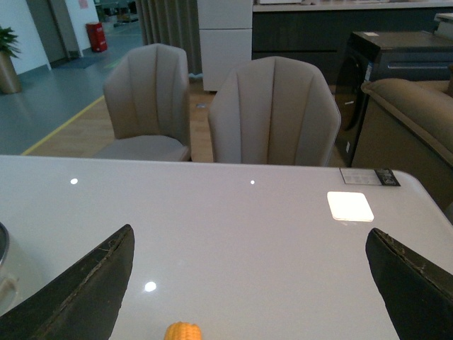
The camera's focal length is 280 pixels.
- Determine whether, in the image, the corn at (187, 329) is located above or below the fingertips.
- below
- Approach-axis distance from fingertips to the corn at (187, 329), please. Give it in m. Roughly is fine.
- 0.14 meters
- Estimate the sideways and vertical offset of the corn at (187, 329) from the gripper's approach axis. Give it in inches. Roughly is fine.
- 2 inches to the left, 11 inches down
